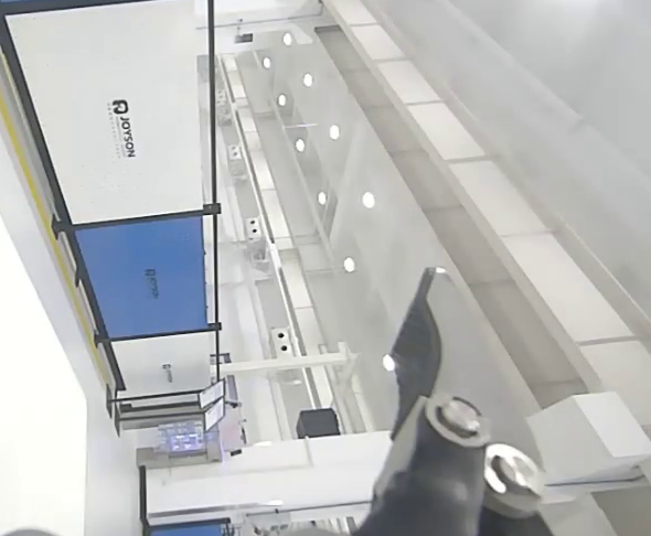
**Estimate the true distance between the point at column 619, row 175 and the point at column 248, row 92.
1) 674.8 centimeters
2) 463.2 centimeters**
2

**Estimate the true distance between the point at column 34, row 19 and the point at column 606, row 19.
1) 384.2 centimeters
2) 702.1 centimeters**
1

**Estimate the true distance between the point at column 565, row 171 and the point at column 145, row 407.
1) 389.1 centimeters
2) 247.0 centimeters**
1

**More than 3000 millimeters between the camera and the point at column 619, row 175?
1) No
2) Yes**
2

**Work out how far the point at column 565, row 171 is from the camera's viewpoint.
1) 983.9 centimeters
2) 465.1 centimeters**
2

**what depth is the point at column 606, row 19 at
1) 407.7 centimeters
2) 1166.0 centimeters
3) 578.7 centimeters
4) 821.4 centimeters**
1

